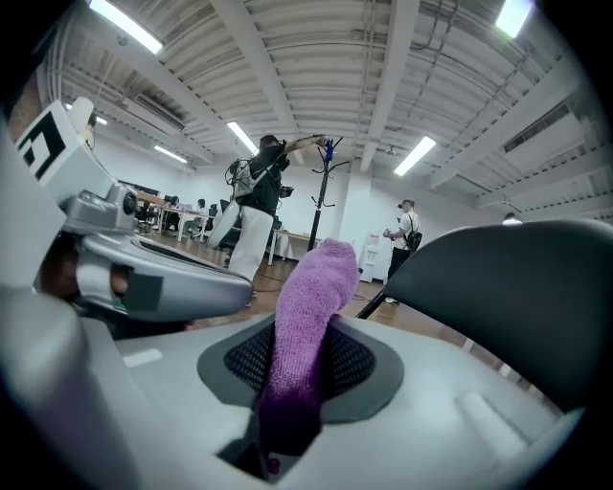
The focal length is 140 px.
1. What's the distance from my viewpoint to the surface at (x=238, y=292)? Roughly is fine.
0.1 m
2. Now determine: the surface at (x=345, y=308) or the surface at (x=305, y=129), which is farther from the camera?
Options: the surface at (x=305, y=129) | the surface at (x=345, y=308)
the surface at (x=305, y=129)
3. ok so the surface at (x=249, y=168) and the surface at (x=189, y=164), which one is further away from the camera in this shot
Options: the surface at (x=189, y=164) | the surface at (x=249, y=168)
the surface at (x=189, y=164)
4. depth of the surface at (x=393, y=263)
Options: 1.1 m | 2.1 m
2.1 m
